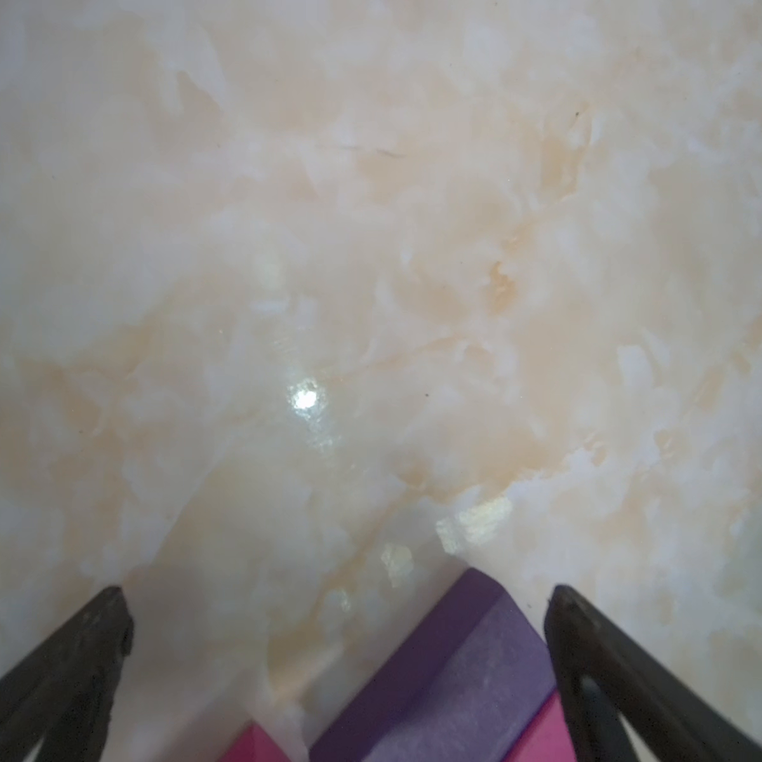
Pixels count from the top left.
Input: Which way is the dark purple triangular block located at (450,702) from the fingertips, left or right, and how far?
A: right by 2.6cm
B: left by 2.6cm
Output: A
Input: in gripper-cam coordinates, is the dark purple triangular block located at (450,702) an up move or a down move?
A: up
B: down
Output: B
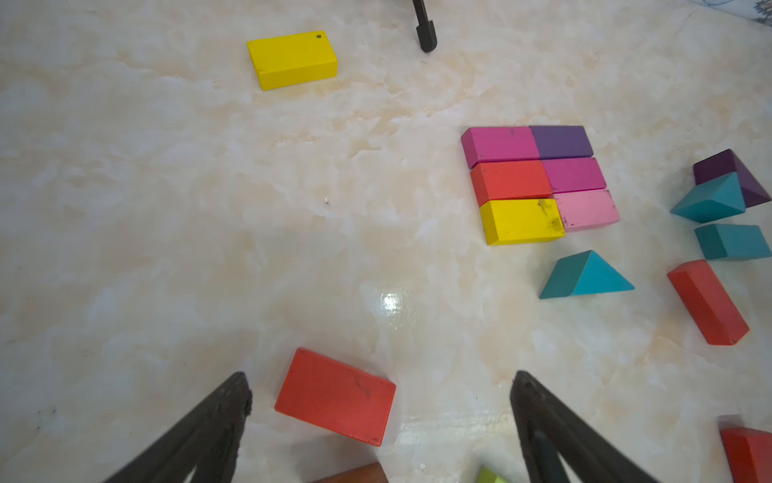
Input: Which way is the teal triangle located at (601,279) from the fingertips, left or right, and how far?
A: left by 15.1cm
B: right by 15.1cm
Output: B
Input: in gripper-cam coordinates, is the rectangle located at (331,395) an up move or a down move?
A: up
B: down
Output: B
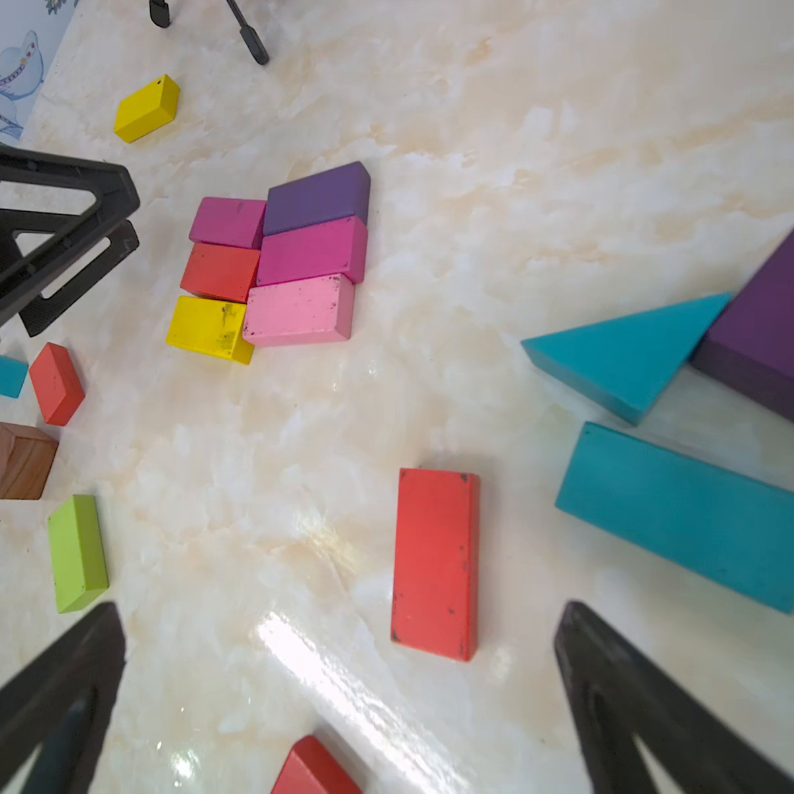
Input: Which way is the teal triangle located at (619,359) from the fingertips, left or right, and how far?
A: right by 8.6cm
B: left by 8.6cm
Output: A
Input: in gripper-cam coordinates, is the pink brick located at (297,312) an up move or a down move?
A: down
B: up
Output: B
